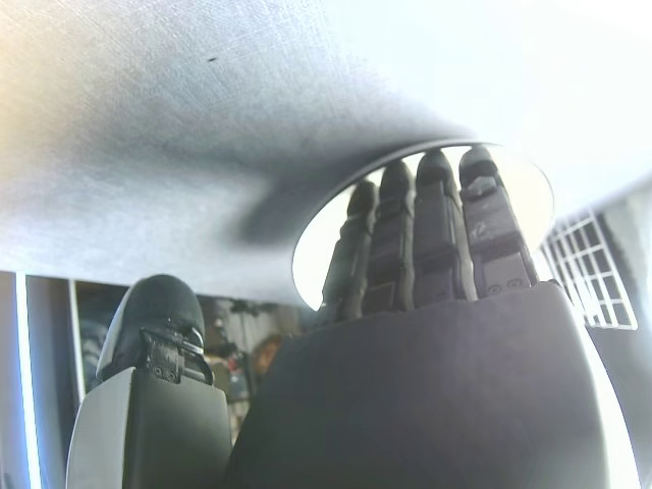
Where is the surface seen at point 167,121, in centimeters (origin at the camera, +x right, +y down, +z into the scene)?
(-6.6, -5.1, 12.3)

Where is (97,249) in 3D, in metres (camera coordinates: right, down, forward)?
(-0.156, -0.006, 0.207)

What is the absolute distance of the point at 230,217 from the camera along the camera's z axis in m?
0.215

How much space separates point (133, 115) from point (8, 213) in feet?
0.301

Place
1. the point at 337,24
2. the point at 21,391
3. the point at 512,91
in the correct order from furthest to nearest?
the point at 21,391 > the point at 512,91 > the point at 337,24

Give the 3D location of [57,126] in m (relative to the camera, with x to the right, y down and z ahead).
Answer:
(-0.098, -0.045, 0.111)

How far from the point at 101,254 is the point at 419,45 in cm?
22.1

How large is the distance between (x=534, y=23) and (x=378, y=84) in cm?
6.1

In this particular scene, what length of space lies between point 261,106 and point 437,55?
0.069 m

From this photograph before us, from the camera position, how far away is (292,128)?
0.145m

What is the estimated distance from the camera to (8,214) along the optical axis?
0.149 metres

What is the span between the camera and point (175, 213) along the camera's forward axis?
0.192 m

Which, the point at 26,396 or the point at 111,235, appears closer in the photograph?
the point at 111,235

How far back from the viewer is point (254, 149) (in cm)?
15.2

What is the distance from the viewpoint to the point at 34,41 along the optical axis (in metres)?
0.082

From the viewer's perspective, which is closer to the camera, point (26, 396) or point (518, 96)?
point (518, 96)

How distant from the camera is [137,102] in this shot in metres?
0.111

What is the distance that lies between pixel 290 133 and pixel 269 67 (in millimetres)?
38

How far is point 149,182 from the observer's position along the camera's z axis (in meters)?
0.157

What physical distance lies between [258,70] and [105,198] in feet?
0.337

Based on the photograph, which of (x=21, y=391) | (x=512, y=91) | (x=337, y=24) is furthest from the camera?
(x=21, y=391)

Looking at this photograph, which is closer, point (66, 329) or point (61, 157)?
point (61, 157)

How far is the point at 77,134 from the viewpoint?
4.60 inches
